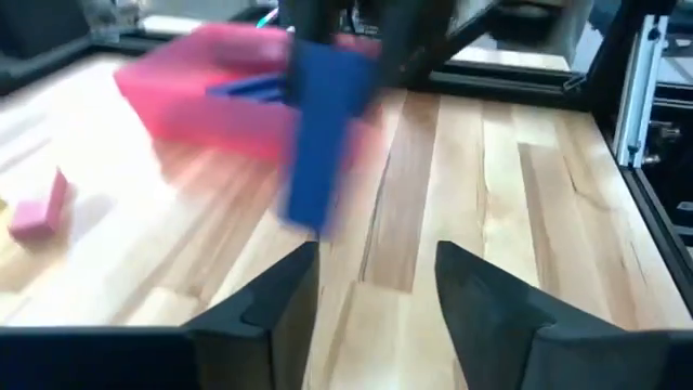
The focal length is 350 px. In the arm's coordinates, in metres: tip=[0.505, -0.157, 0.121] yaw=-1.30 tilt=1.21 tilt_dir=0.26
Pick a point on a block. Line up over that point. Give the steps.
Block: pixel (323, 129)
Going straight down, the gripper lands: below the picture
Offset right in the picture ≈ -0.019 m
Offset up in the picture ≈ 0.034 m
Picture right, in the arm's axes = (cos(yaw), sin(yaw)) = (cos(-1.30), sin(-1.30)) = (0.267, -0.964)
Picture up, in the arm's axes = (-sin(yaw), cos(yaw)) = (0.964, 0.267)
Move = offset right × picture right + offset up × picture up = -0.019 × (0.267, -0.964) + 0.034 × (0.964, 0.267) = (0.028, 0.027) m
Target = tip + move = (0.505, -0.157) + (0.028, 0.027) = (0.533, -0.130) m
Distance to move = √(0.028² + 0.027²) = 0.039 m
Lined up before the move (within 0.02 m)? 0.039 ≥ 0.02, so no
